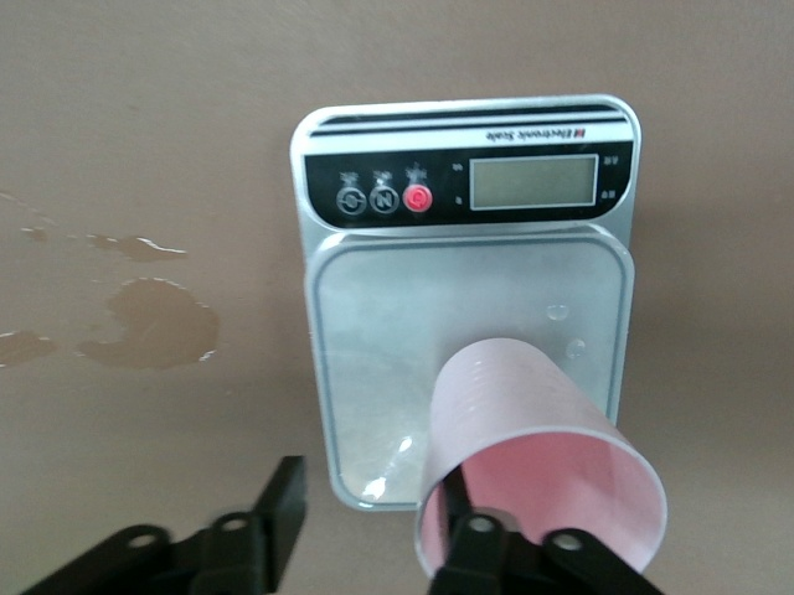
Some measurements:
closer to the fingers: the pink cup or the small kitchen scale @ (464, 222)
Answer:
The pink cup
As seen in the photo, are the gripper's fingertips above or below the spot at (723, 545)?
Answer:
Above
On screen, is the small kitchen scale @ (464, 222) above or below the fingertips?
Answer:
Above
